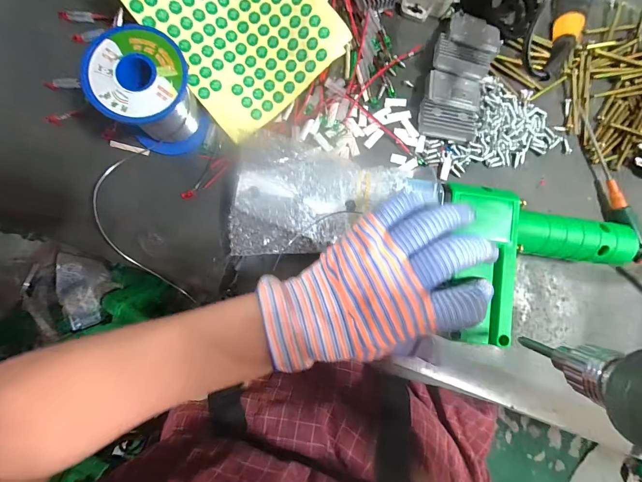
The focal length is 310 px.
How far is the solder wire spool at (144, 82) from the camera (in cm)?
23.4
